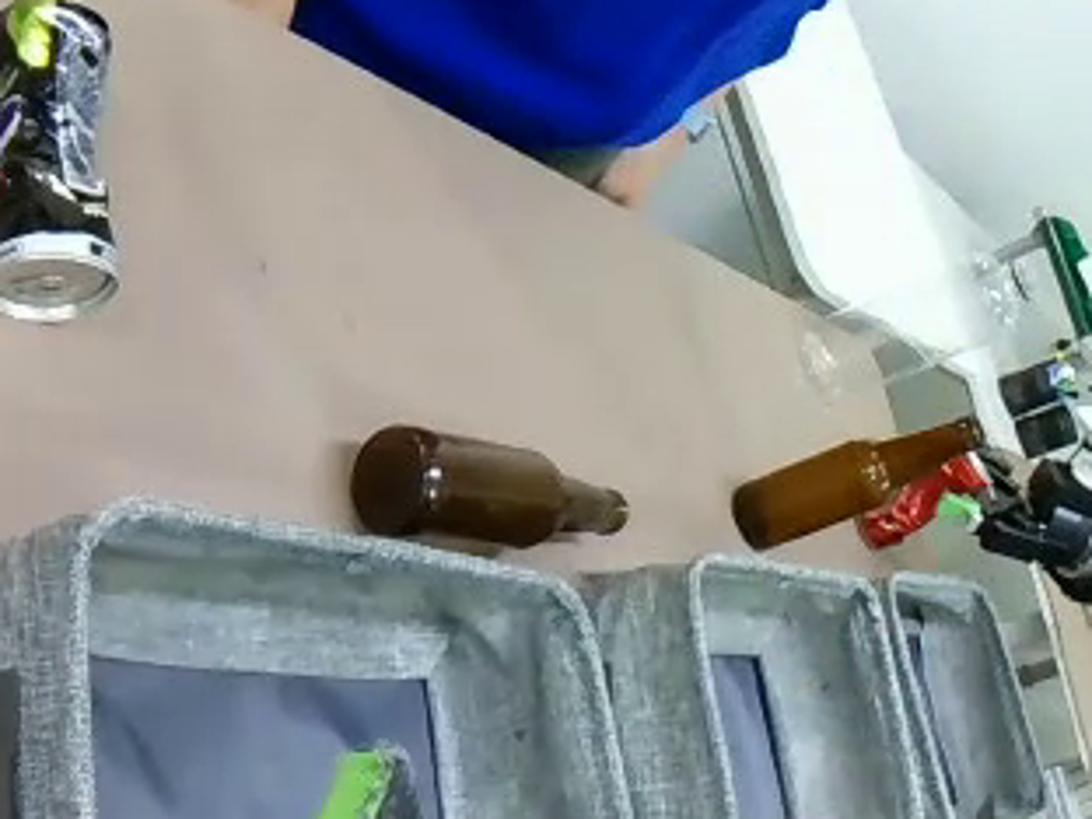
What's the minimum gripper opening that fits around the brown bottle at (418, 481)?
4.7 cm.
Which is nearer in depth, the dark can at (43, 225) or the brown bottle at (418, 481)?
The dark can.
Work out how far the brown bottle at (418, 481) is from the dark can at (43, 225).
21.4 cm.
